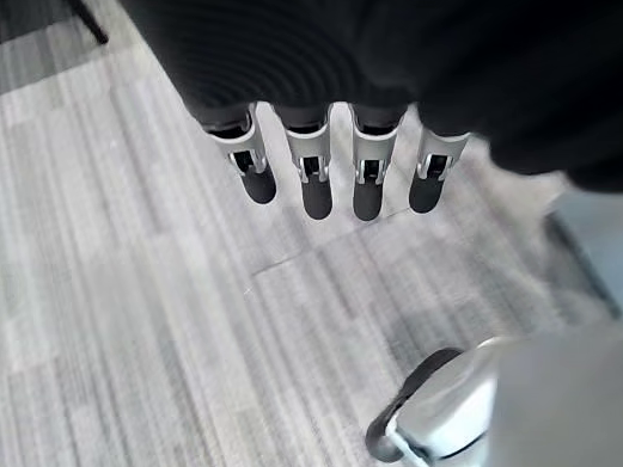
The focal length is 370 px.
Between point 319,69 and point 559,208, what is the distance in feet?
1.899

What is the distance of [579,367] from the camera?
5.84 inches

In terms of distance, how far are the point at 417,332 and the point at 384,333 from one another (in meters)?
0.050

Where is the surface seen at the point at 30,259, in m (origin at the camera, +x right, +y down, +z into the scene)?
(-0.463, 0.046, 0.669)

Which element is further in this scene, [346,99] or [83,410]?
[83,410]

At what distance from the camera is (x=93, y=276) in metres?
0.641

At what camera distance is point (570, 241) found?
541mm

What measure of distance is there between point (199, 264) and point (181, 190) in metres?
0.146

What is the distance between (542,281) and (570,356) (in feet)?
1.416

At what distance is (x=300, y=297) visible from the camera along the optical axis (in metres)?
0.578

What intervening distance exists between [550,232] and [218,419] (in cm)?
57.1

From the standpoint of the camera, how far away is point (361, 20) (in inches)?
2.71

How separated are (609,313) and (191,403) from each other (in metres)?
0.614

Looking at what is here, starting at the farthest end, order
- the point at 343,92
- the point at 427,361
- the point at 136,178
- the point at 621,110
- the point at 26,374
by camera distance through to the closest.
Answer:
the point at 136,178 > the point at 26,374 > the point at 427,361 > the point at 343,92 > the point at 621,110

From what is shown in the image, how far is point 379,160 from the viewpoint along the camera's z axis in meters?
0.147

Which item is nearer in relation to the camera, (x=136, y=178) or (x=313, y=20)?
(x=313, y=20)

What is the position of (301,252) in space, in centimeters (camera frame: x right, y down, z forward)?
(-1.5, 3.2, 60.9)

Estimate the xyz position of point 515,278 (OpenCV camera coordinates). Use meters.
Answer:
(0.308, 0.068, 0.533)

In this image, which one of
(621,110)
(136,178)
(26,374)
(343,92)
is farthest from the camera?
(136,178)

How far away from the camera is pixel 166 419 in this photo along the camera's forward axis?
21.02 inches

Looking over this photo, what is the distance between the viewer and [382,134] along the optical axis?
13.0 cm

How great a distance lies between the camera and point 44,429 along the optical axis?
1.808 feet

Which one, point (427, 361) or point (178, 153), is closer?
point (427, 361)
